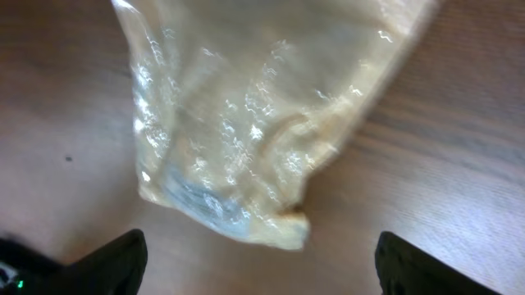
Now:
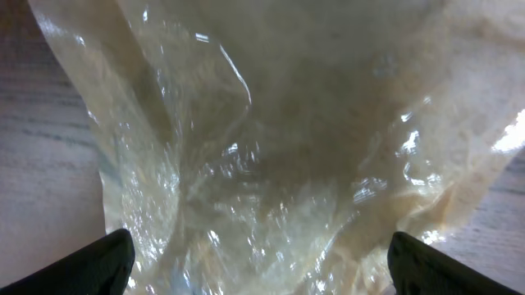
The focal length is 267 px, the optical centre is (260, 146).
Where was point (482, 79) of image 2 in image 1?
[387, 61]
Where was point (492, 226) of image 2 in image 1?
[404, 179]
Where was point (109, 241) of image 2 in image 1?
on the gripper
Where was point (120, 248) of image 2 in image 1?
on the gripper
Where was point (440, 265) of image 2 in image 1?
on the gripper
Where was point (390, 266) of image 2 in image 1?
on the gripper
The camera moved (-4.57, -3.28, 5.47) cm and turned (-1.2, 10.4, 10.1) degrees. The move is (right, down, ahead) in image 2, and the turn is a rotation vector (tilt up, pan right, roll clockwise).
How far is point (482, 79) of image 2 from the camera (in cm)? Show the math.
In image 1: (387, 61)
Lens distortion: small
Corrected for the turn = (387, 61) rotated by (1.2, -10.4, -10.1) degrees = (317, 44)
Disparity in x = 317 - 482 = -165 px
Pixels from centre = 317 - 260 = 57 px
Depth = (focal length · move right - pixels from centre · move ahead) / disparity = (267 · (-4.57) - 57 · 5.47) / (-165) = (-1220.19 - 311.79) / (-165) = -1531.98 / (-165) = 9.3 cm
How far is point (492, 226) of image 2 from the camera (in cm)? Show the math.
In image 1: (404, 179)
Lens distortion: small
Corrected for the turn = (404, 179) rotated by (1.2, -10.4, -10.1) degrees = (349, 151)
Disparity in x = 349 - 492 = -143 px
Pixels from centre = 349 - 260 = 89 px
Depth = (focal length · move right - pixels from centre · move ahead) / disparity = (267 · (-4.57) - 89 · 5.47) / (-143) = (-1220.19 - 486.83) / (-143) = -1707.02 / (-143) = 11.9 cm
